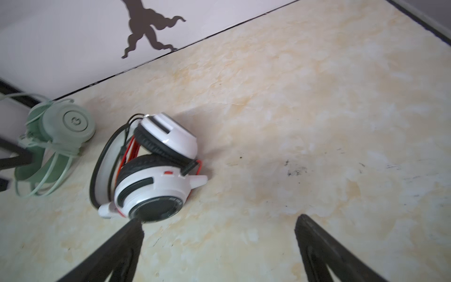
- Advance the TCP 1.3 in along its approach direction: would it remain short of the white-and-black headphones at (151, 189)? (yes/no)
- Yes
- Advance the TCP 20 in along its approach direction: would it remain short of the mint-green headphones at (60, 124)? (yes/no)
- No
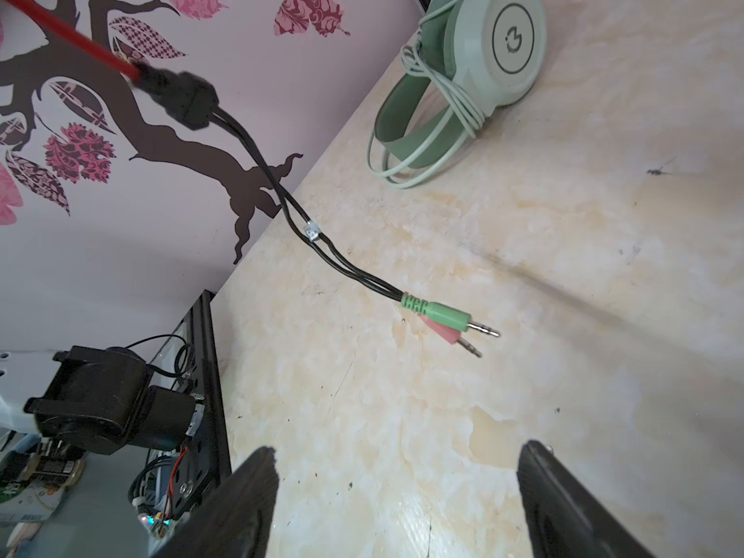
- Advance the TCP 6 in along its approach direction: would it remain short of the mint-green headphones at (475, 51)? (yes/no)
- Yes
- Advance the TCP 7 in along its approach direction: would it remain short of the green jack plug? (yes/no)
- No
